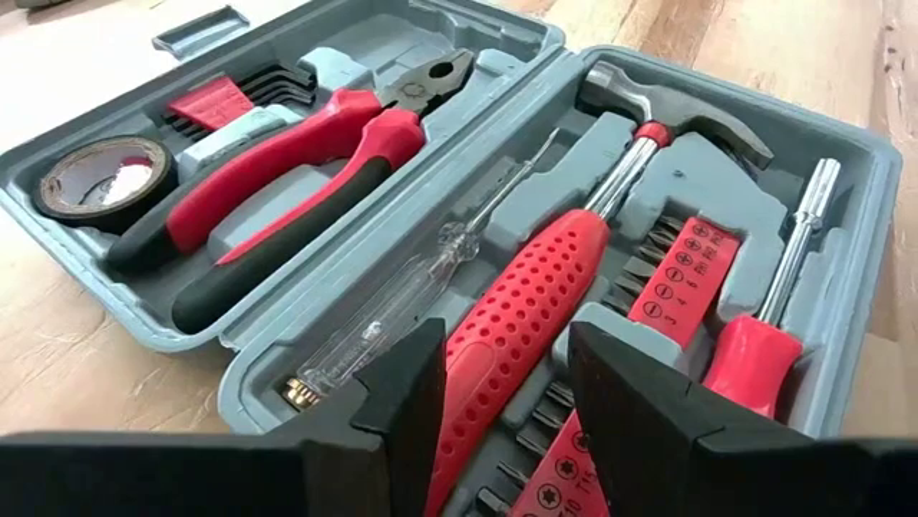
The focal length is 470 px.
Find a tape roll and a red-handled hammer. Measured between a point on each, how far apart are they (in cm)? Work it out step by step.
Tape roll: pixel (105, 177), depth ≈ 16.4 cm
Red-handled hammer: pixel (574, 244), depth ≈ 14.5 cm
Difference in the image plane ≈ 16.4 cm
Depth difference = 16.4 - 14.5 = 1.9 cm
Distance = √(difference in the image plane² + depth difference²) = √(16.4² + 1.9²) = 16.5 cm
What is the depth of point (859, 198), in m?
0.159
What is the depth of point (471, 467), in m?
0.116
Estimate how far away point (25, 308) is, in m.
0.152
